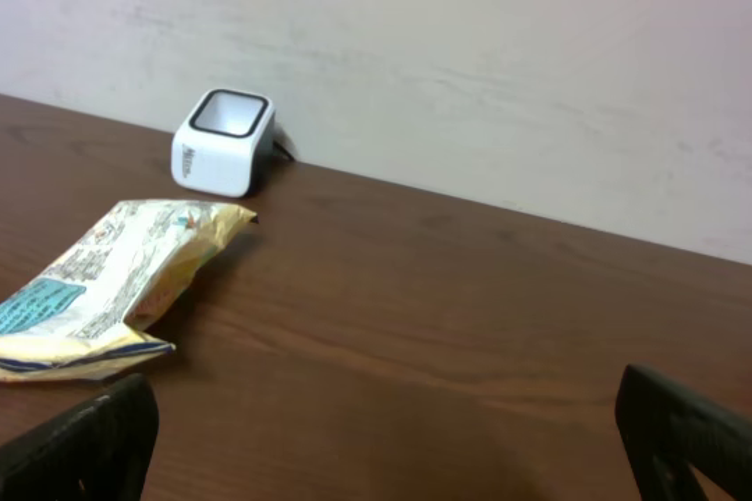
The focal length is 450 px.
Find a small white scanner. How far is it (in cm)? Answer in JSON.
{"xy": [223, 139], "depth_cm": 48.1}
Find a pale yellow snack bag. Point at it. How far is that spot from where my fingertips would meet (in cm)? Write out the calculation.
Where the fingertips would meet: at (377, 414), depth ≈ 9.5 cm
Pale yellow snack bag: at (63, 333), depth ≈ 24.7 cm
Forward = object depth − fingertip depth = 24.7 − 9.5 = 15.2 cm
Right of the fingertips ≈ -17.4 cm
Down from the fingertips ≈ 1.2 cm
Distance = √(forward² + right² + down²) = √(15.2² + (-17.4)² + 1.2²) = 23.1 cm
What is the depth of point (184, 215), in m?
0.334
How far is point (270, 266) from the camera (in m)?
0.410
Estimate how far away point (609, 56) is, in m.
0.513
